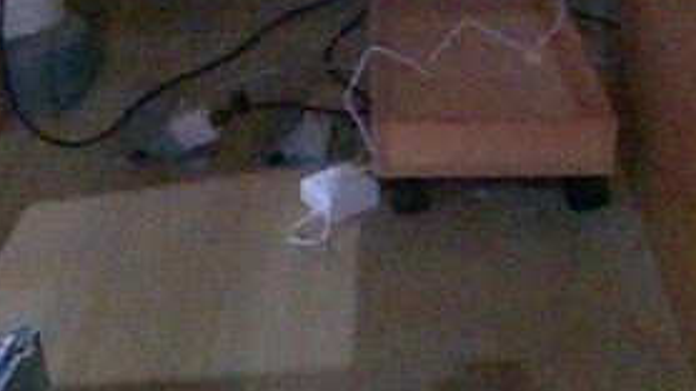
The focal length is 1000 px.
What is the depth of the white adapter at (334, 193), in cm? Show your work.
Real size: about 7.7 cm
Endpoints: (307, 205), (375, 178)
Size in the image = sqrt((375 - 307)^2 + (205 - 178)^2) = 73 px
Depth = focal length * real size / size in the image = 1000 * 7.7 / 73 = 105.5 cm
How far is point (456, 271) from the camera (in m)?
0.967
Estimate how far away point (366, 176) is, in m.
1.075
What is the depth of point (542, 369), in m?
0.856
